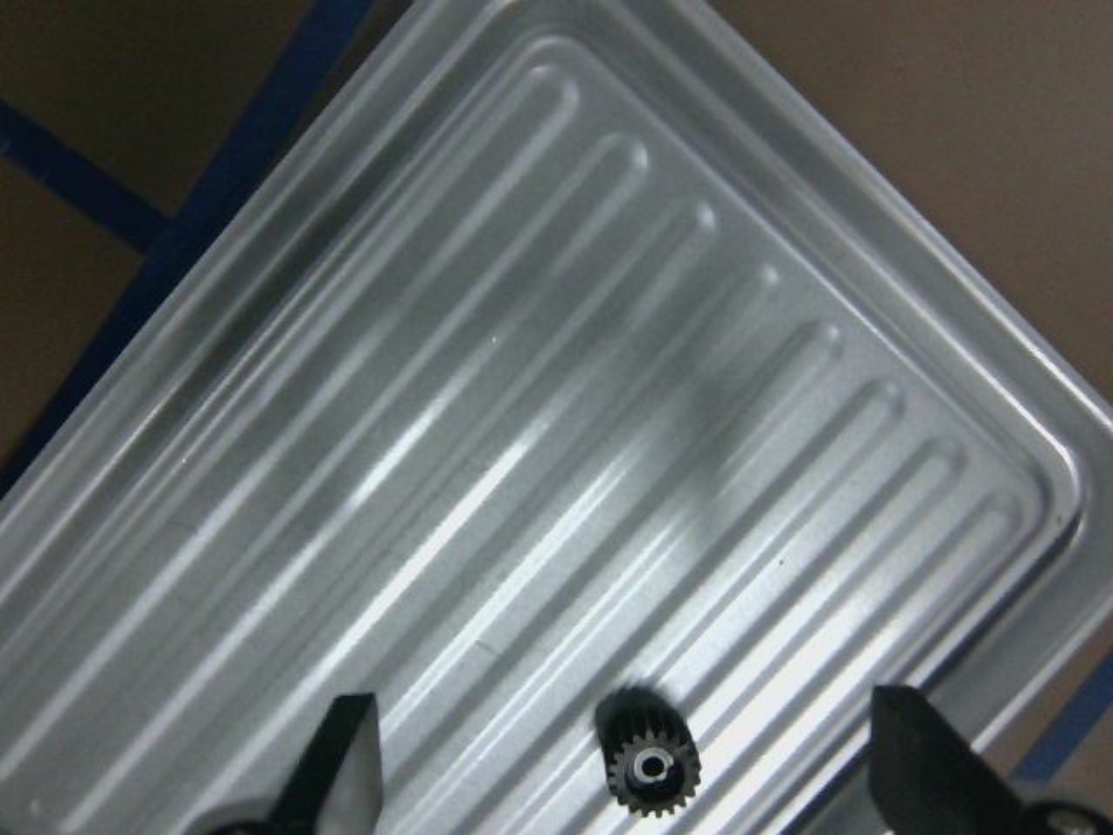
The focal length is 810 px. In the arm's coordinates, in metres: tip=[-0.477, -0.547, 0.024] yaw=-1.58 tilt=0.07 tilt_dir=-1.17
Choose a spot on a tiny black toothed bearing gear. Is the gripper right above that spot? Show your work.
Tiny black toothed bearing gear: at (651, 755)
Spot straight below the gripper: (601, 651)
Offset right in the image ≈ 0.010 m
Offset up in the image ≈ -0.022 m
Image right, in the arm's axes = (cos(yaw), sin(yaw)) = (cos(-1.58), sin(-1.58)) = (-0.009, -1.000)
Image up, in the arm's axes = (-sin(yaw), cos(yaw)) = (1.000, -0.009)
Move = offset right × image right + offset up × image up = 0.010 × (-0.009, -1.000) + (-0.022) × (1.000, -0.009) = (-0.022, -0.010) m
Goal = tip + move = (-0.477, -0.547) + (-0.022, -0.010) = (-0.499, -0.557) m
Distance to move = √((-0.022)² + (-0.010)²) = 0.024 m
Lined up (within 0.02 m)? 0.024 ≥ 0.02, so no
